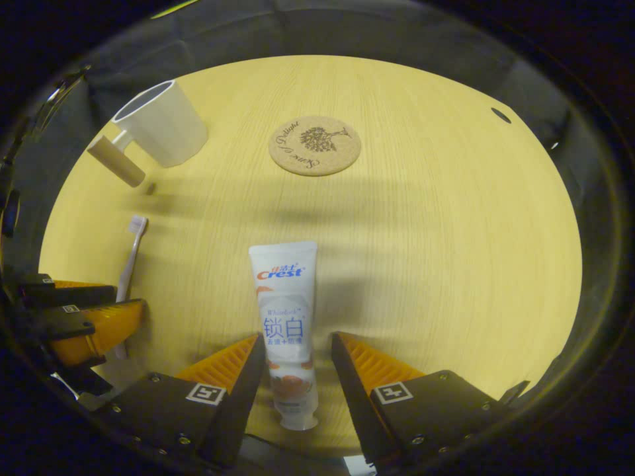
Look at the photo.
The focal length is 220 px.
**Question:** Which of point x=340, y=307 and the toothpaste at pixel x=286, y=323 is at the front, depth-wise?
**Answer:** the toothpaste at pixel x=286, y=323

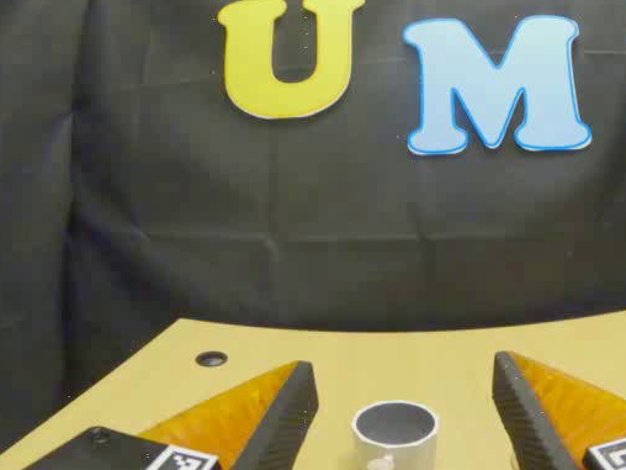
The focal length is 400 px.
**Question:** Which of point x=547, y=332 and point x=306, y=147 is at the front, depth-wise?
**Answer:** point x=547, y=332

